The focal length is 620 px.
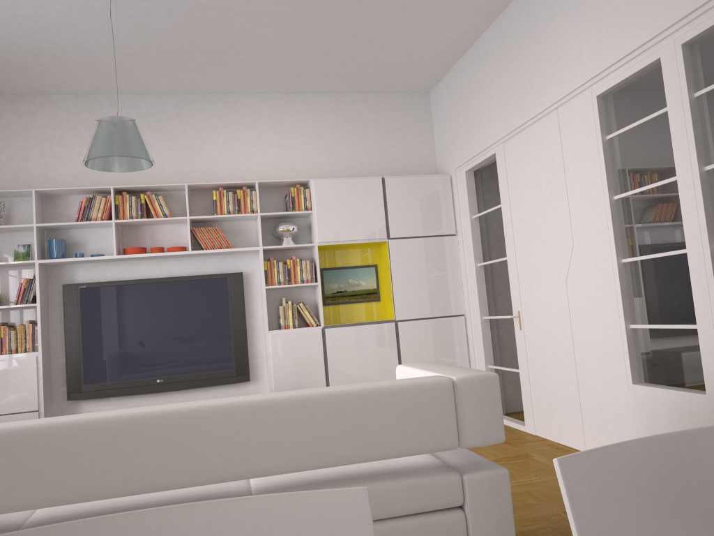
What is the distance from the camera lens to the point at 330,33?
5.29 meters

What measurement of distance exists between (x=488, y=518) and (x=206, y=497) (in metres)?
1.01

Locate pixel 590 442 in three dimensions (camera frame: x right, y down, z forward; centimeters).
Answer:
(163, 130, 431)

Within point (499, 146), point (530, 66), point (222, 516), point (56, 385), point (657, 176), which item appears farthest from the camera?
point (56, 385)

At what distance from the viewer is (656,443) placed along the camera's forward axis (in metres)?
0.79

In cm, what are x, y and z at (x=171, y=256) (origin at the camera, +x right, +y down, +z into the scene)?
(-177, 1, 592)

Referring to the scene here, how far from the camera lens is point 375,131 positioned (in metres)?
6.77

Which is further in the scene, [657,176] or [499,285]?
[499,285]

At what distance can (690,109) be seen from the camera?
10.6ft

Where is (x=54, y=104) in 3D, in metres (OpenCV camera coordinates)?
(-2.98, -1.48, 6.08)

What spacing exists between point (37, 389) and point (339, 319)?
9.29 ft

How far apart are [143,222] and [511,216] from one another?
11.1 ft

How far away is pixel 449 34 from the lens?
550 cm

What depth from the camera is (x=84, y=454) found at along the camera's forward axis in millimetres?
1977

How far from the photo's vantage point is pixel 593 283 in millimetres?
4151

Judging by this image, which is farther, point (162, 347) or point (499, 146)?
point (162, 347)

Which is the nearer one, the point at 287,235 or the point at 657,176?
the point at 657,176

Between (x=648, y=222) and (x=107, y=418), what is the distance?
10.2 ft

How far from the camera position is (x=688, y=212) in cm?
328

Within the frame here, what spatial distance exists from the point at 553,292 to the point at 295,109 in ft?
11.2

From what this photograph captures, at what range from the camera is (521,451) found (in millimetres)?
4570

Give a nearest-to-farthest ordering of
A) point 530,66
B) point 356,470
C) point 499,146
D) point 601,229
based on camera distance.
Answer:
point 356,470 < point 601,229 < point 530,66 < point 499,146

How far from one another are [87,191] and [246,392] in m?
2.45
